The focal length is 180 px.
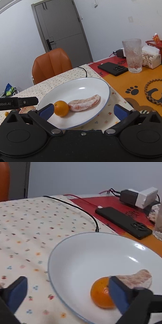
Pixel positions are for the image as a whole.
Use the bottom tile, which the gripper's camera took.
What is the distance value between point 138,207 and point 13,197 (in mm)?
1635

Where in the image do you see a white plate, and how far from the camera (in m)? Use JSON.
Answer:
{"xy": [85, 255], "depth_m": 0.315}

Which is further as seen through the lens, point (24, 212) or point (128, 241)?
point (24, 212)

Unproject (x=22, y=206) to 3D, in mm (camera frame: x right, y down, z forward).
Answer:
(-162, -102, 475)

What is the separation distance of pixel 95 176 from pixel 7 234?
909 mm

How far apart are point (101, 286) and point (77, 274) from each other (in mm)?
67

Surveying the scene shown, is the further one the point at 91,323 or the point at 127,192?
the point at 127,192

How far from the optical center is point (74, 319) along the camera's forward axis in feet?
0.716

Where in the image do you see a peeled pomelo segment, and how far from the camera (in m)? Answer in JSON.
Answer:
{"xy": [139, 277], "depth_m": 0.278}

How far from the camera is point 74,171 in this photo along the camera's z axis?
4.130 ft

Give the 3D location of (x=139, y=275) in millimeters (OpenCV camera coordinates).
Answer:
(98, 54, 287)

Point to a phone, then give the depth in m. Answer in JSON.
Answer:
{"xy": [124, 221], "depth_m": 0.493}

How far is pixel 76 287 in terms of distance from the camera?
26.3 centimetres

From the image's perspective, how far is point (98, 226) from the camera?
442 mm

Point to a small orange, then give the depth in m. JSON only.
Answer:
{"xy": [100, 293], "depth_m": 0.224}

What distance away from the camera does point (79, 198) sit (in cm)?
59.1

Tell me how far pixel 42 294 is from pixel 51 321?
45 mm

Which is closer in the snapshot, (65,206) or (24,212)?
(24,212)

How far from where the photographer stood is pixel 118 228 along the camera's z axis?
47.1 cm

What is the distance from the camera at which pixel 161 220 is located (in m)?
0.439

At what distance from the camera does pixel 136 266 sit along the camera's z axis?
319 millimetres
